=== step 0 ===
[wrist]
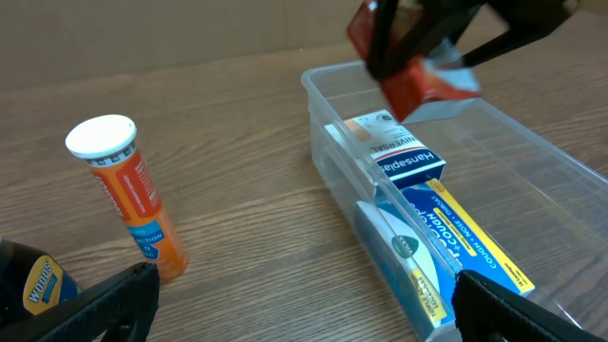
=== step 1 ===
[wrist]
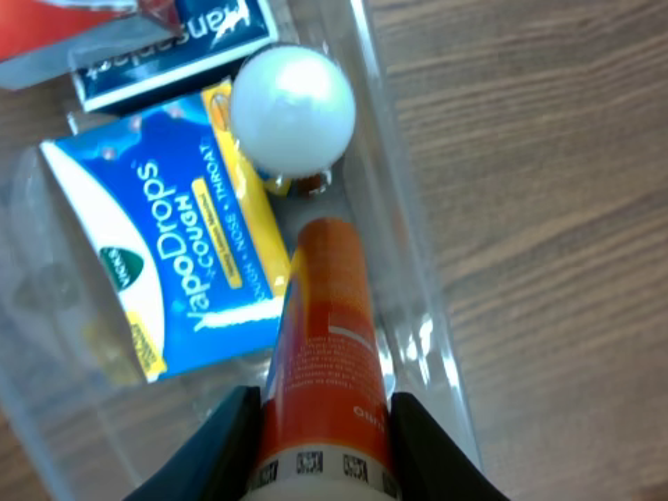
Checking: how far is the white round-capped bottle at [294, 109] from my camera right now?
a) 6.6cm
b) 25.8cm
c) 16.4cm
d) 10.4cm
d

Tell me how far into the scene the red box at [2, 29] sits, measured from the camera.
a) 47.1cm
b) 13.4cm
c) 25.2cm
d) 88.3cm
b

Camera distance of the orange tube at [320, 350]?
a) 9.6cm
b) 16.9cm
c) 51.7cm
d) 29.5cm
a

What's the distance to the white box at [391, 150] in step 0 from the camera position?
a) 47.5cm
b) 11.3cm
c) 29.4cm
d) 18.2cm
c

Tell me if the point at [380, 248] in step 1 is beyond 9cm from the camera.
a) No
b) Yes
b

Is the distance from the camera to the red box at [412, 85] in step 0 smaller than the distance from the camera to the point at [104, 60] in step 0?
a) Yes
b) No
a

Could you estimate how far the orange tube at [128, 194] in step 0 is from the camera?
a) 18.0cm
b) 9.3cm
a

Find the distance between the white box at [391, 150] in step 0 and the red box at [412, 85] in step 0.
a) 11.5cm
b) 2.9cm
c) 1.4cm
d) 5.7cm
a

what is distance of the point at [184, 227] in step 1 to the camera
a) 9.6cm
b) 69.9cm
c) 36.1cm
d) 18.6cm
d

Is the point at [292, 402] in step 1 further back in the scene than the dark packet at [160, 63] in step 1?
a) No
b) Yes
a

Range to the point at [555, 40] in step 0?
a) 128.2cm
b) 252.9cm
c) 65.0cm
c

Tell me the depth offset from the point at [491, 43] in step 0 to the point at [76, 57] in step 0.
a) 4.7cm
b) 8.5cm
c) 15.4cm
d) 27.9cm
d

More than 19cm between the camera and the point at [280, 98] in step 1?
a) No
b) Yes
a

